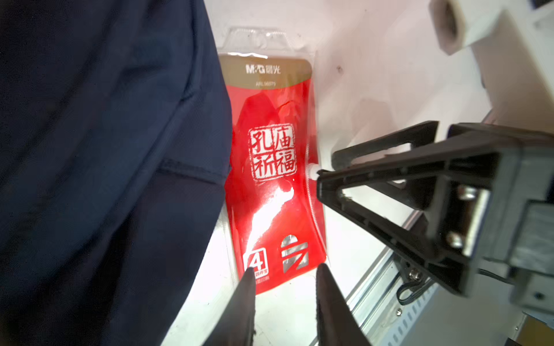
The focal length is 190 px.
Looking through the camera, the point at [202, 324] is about 14cm away.
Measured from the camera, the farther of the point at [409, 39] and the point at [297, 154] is the point at [409, 39].
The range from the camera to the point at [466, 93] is 26cm.
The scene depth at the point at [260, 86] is 14cm.
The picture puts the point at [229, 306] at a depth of 7cm.
